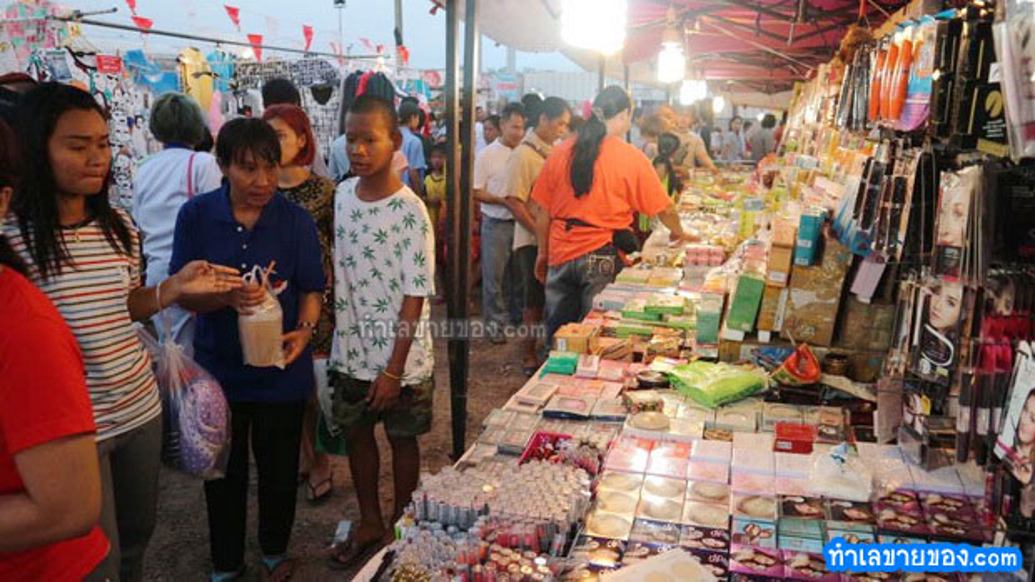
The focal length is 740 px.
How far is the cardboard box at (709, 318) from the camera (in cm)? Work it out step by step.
Opposite edges: (712, 292), (704, 345)
True size ≈ 22.6 cm
Size in the image = sqrt((712 - 704)^2 + (345 - 292)^2) = 54 px
Distance from the camera = focal length * true size / size in the image = 740 * 22.6 / 54 = 309.7 cm
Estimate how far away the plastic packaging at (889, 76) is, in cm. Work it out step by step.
Opposite edges: (891, 41), (886, 120)
True size ≈ 23.8 cm
Size in the image = sqrt((891 - 886)^2 + (120 - 41)^2) = 79 px
Distance from the camera = focal length * true size / size in the image = 740 * 23.8 / 79 = 222.9 cm
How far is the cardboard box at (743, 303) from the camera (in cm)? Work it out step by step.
Opposite edges: (751, 275), (737, 330)
True size ≈ 22.8 cm
Size in the image = sqrt((751 - 737)^2 + (330 - 275)^2) = 57 px
Distance from the camera = focal length * true size / size in the image = 740 * 22.8 / 57 = 296.0 cm
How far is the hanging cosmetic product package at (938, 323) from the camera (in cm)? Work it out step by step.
Opposite edges: (945, 278), (935, 380)
True size ≈ 24.3 cm
Size in the image = sqrt((945 - 935)^2 + (380 - 278)^2) = 102 px
Distance from the camera = focal length * true size / size in the image = 740 * 24.3 / 102 = 176.3 cm
